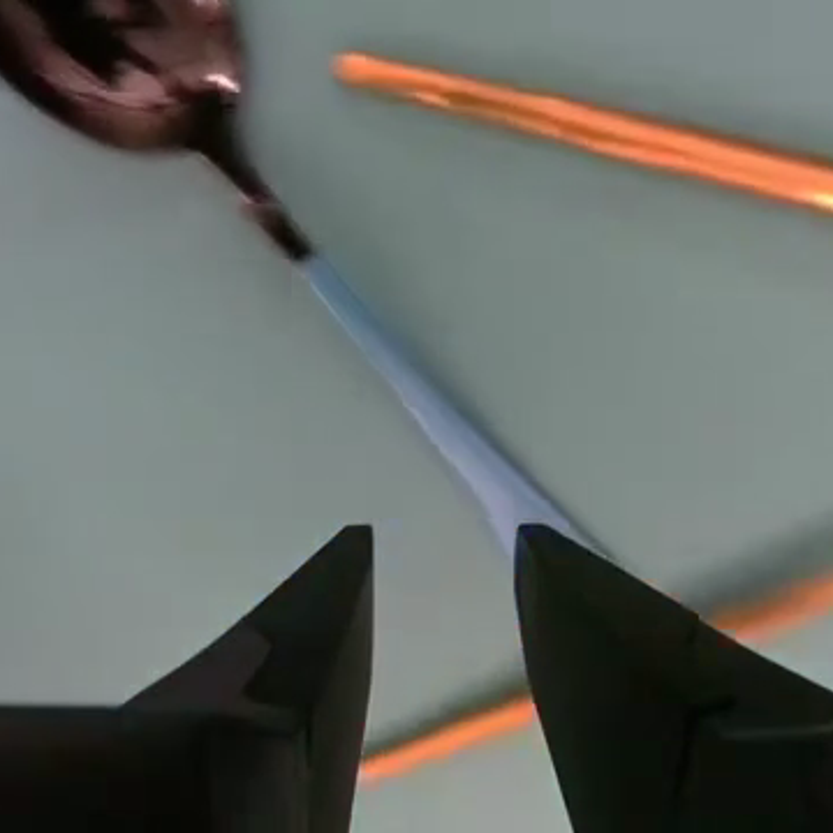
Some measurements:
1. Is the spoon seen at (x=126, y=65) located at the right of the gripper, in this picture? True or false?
False
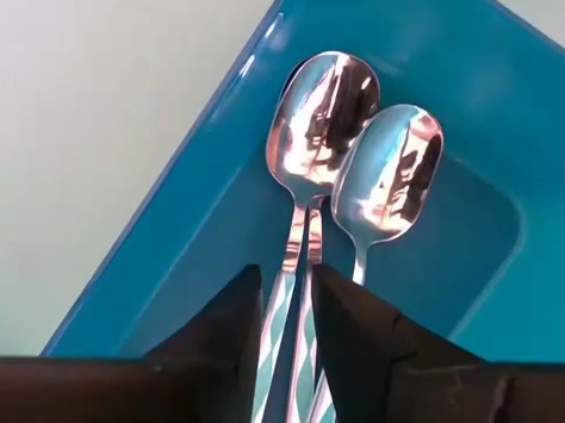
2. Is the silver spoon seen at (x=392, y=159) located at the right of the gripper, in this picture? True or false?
True
